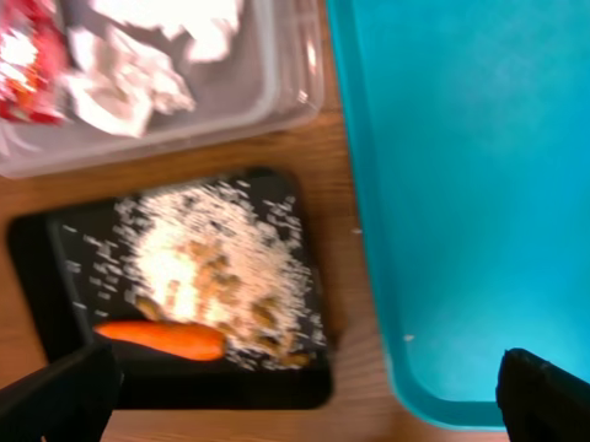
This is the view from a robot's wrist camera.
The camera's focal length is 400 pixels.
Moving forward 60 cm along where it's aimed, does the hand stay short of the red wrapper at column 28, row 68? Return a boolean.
false
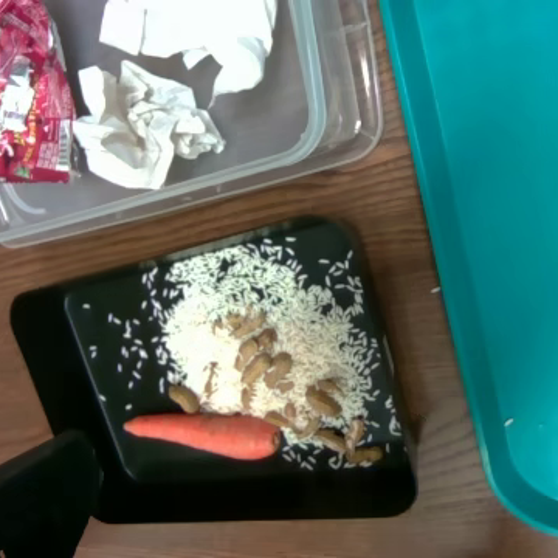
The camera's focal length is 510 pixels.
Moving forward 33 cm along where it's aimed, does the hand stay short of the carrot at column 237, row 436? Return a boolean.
false
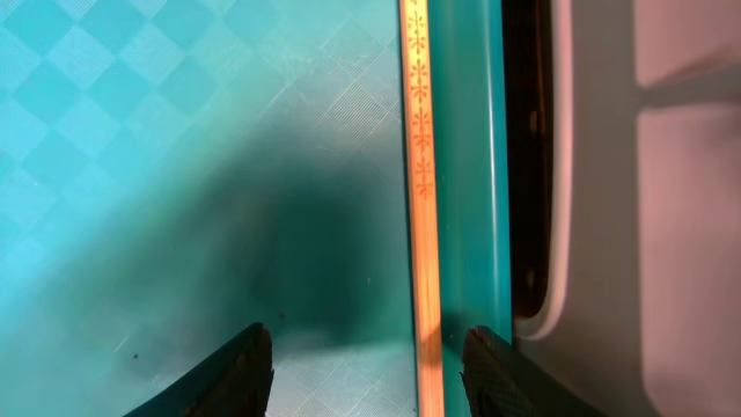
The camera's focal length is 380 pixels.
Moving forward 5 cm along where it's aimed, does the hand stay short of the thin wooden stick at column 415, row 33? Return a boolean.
false
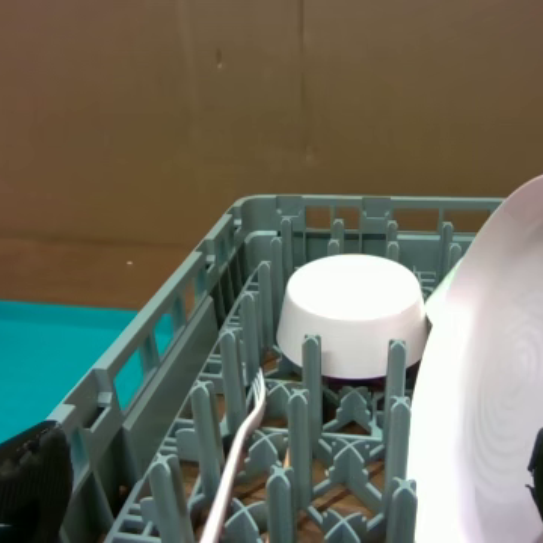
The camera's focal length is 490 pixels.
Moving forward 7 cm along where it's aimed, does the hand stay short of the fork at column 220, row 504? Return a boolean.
true
